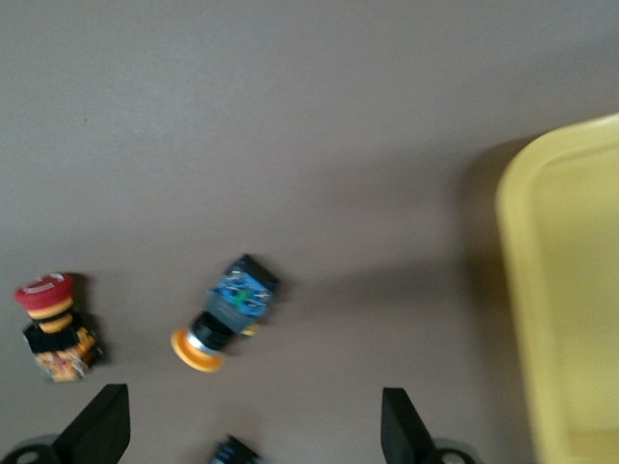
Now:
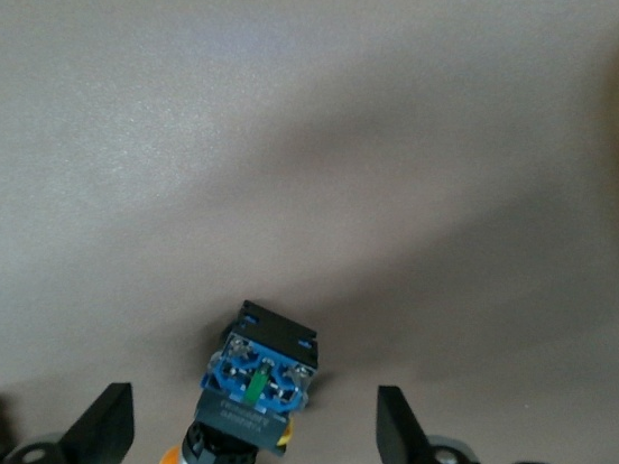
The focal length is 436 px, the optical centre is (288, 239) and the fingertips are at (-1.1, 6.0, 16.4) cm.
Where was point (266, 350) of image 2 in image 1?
[250, 280]
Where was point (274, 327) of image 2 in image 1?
[257, 270]
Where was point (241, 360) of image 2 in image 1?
[236, 281]
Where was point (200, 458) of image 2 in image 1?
[201, 330]
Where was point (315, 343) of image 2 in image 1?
[277, 284]
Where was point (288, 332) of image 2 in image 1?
[264, 275]
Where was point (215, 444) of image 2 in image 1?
[212, 325]
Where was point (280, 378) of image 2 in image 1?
[254, 296]
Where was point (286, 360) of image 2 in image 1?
[259, 288]
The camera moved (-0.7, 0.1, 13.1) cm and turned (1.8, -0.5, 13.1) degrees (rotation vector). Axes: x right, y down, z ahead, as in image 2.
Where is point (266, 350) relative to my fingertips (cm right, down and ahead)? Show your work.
In image 1: (250, 280)
Lens distortion: small
With the camera's turn undone = (250, 280) rotated by (-1.8, 0.5, -13.1) degrees = (266, 301)
Shift in y = 301 - 350 = -49 px
Pixels from centre = 301 - 239 = 62 px
Depth = (focal length · move down - pixels from centre · move ahead) / shift = (436 · 0.1 - 62 · 13.1) / (-49) = (43.6 - 812.2) / (-49) = -768.6 / (-49) = 15.7 cm
Right of the camera = (x - centre x) · depth / focal length = (266 - 288) · 15.7 / 436 = -0.8 cm
Down from the camera = (y - centre y) · depth / focal length = (350 - 239) · 15.7 / 436 = 4.0 cm
From the fingertips = (right, down, depth) - fingertips = (-0.8, 4.0, 15.7) - (-1.1, 6.0, 16.4) = (0.3, -2.0, -0.7) cm
Would closing now pinch that exact spot? no
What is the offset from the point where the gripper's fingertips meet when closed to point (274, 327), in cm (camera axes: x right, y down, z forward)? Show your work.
In image 1: (257, 270)
Lens distortion: small
With the camera's turn undone = (257, 270) rotated by (-1.8, 0.5, -13.1) degrees = (270, 289)
Shift in y = 289 - 327 = -38 px
Pixels from centre = 289 - 239 = 50 px
Depth = (focal length · move down - pixels from centre · move ahead) / shift = (436 · 0.1 - 50 · 13.1) / (-38) = (43.6 - 655) / (-38) = -611.4 / (-38) = 16.1 cm
Right of the camera = (x - centre x) · depth / focal length = (274 - 288) · 16.1 / 436 = -0.5 cm
Down from the camera = (y - centre y) · depth / focal length = (327 - 239) · 16.1 / 436 = 3.2 cm
From the fingertips = (right, down, depth) - fingertips = (-0.5, 3.2, 16.1) - (-1.1, 6.0, 16.4) = (0.6, -2.8, -0.3) cm
Would closing now pinch that exact spot? no
